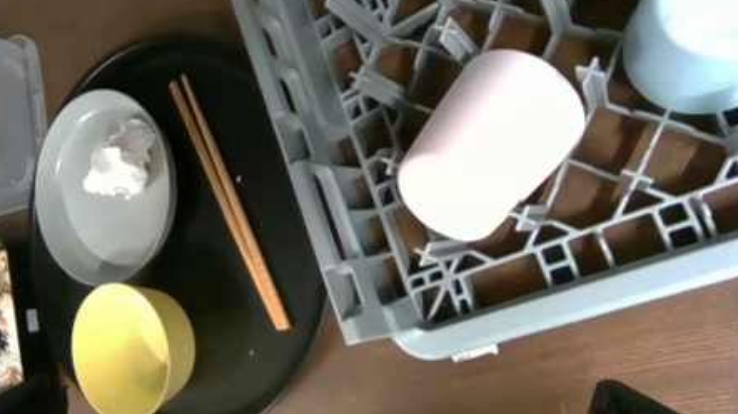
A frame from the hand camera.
### If the gripper swept sideways toward the pink cup, which of its sides, left or right, would the gripper reach first, as seen from the camera?
Left.

### If the gripper swept sideways toward the pink cup, which of its sides, left or right, would the gripper reach last, as seen from the camera?
Right.

